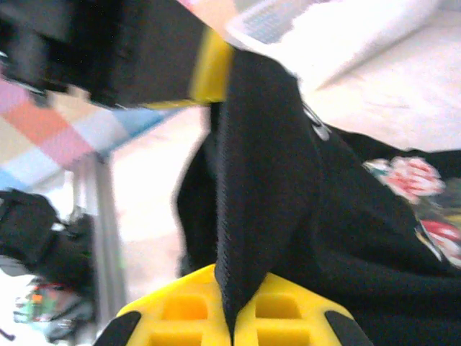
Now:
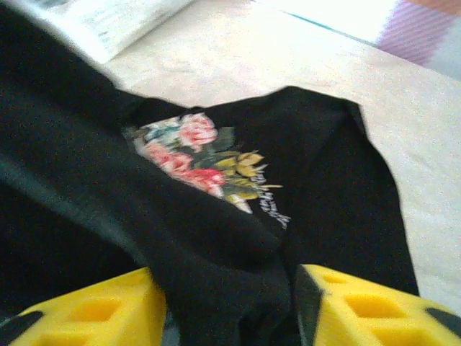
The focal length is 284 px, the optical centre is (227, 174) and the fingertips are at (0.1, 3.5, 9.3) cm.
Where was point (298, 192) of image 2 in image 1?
out of view
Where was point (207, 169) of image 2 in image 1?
[431, 222]
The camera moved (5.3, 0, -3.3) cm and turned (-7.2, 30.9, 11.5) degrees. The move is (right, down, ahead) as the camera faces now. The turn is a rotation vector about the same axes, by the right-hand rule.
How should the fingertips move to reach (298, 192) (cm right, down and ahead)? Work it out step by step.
In image 1: out of view, so can't triangulate
Depth ≈ 34.1 cm
Right of the camera = (x - centre x) × depth / focal length = (298 - 227) × 34.1 / 284 = 8.5 cm
Down from the camera = (y - centre y) × depth / focal length = (192 - 174) × 34.1 / 284 = 2.2 cm
From the fingertips = (right, down, depth) - fingertips = (8.5, 2.2, 34.1) - (0.1, 3.5, 9.3) = (8.4, -1.3, 24.8) cm
Would the fingertips close on that exact spot? no
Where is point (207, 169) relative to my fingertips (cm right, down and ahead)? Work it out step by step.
In image 1: (431, 222)
Lens distortion: small
Without the rotation = (431, 222) rotated by (7.2, -30.9, -11.5) degrees = (252, 160)
Shift in x = 252 - 207 = 45 px
Pixels from centre = 252 - 227 = 25 px
Depth = (focal length × move right - pixels from centre × move ahead) / shift = (284 × 5.3 - 25 × (-3.3)) / 45 = (1505.2 - (-82.5)) / 45 = 1587.7 / 45 = 35.3 cm
Right of the camera = (x - centre x) × depth / focal length = (207 - 227) × 35.3 / 284 = -2.5 cm
Down from the camera = (y - centre y) × depth / focal length = (169 - 174) × 35.3 / 284 = -0.6 cm
From the fingertips = (right, down, depth) - fingertips = (-2.5, -0.6, 35.3) - (0.1, 3.5, 9.3) = (-2.6, -4.1, 26.0) cm
Would the fingertips close on that exact spot? no
